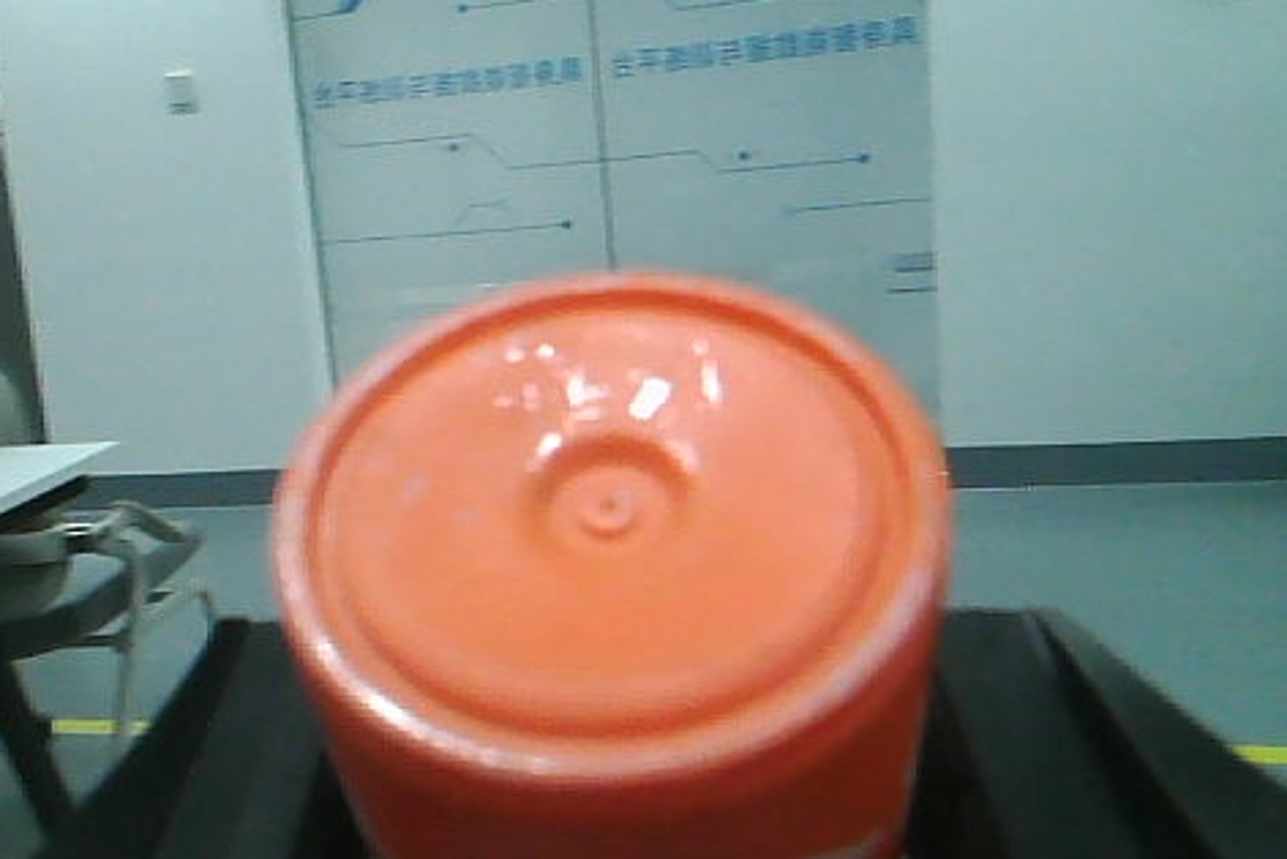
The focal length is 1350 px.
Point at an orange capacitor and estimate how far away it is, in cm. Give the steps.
Position in the image: (609, 628)
Opposite edges: (293, 655), (933, 655)
Size in the image = 933 − 293 = 640 px
Actual size ≈ 3.9 cm
Depth = focal length × actual size ÷ size in the image = 1350 × 3.9 ÷ 640 = 8.2 cm
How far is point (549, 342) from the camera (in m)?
0.100
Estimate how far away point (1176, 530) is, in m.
2.955
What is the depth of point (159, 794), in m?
0.090
